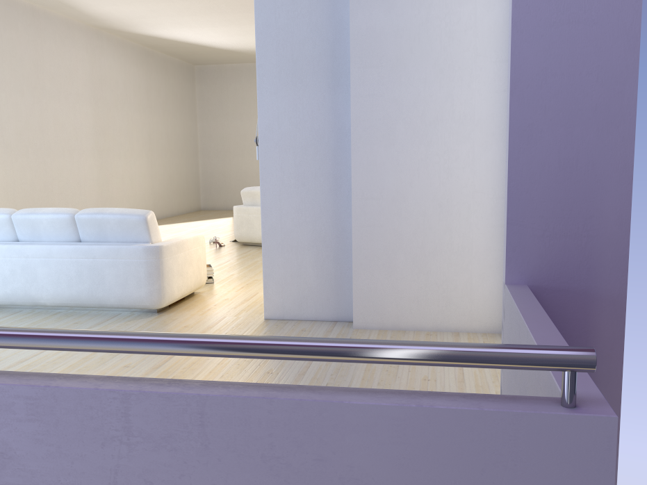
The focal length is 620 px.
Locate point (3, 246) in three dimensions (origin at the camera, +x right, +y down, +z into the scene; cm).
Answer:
(-264, 3, 513)

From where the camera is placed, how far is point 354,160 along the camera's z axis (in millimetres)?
4311

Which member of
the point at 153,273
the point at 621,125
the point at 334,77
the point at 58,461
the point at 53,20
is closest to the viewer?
the point at 58,461

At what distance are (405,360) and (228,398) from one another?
347 millimetres

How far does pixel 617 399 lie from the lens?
84.7 inches

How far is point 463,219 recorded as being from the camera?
13.9ft

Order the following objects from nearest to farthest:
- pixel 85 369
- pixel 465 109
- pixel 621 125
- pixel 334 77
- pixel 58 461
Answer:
pixel 58 461 → pixel 621 125 → pixel 85 369 → pixel 465 109 → pixel 334 77

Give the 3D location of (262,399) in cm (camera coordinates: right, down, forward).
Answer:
(-12, 30, 117)

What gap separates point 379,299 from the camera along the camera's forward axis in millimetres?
4408

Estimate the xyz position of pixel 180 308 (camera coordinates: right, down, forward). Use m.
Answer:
(-1.20, 0.56, 5.19)

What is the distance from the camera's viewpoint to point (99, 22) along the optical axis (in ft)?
34.5

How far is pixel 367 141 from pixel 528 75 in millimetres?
2249

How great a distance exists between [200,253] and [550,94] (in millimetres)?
4096

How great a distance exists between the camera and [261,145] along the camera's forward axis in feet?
15.1

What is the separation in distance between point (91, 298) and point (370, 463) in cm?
437

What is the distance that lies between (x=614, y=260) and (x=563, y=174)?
343 millimetres

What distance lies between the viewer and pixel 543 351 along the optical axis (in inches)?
42.6

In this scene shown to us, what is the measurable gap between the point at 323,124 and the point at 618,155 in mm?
2714

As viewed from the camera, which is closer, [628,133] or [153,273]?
[628,133]

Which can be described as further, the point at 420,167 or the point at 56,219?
the point at 56,219

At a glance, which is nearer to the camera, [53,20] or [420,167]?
[420,167]

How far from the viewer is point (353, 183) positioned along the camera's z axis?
4.33 m

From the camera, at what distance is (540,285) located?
2148 millimetres
